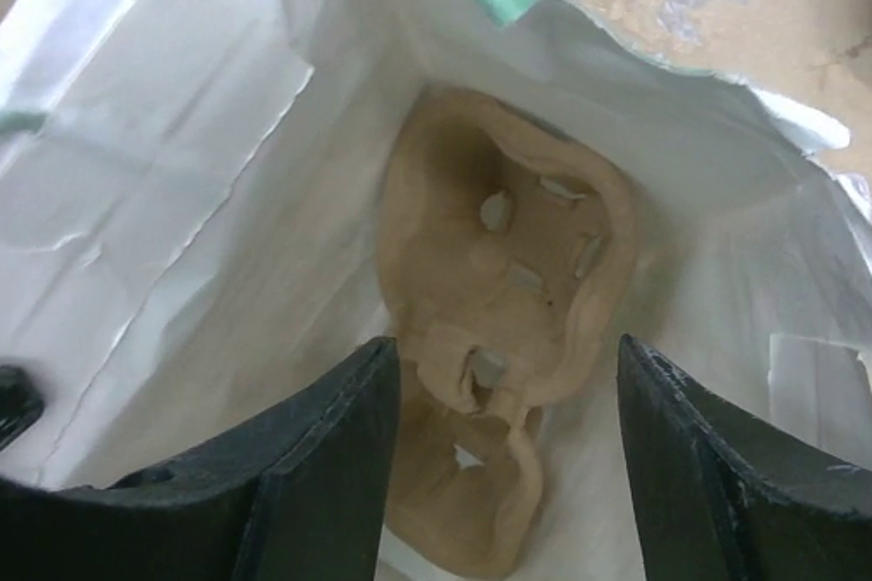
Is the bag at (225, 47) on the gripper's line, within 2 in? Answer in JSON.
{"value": false}
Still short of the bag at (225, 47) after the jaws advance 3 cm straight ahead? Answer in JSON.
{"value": true}
